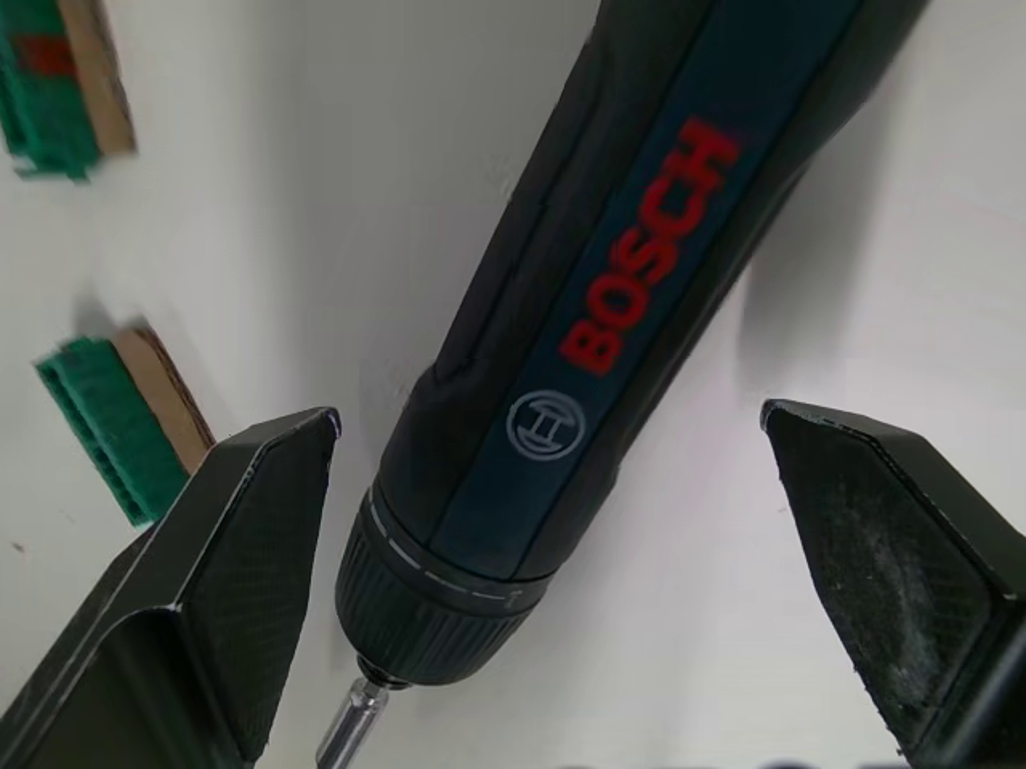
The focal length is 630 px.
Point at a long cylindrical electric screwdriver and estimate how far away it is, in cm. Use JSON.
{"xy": [696, 108], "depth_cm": 7.2}
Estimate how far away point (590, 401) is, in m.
0.087
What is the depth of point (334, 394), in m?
0.140
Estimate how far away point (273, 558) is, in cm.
7.7
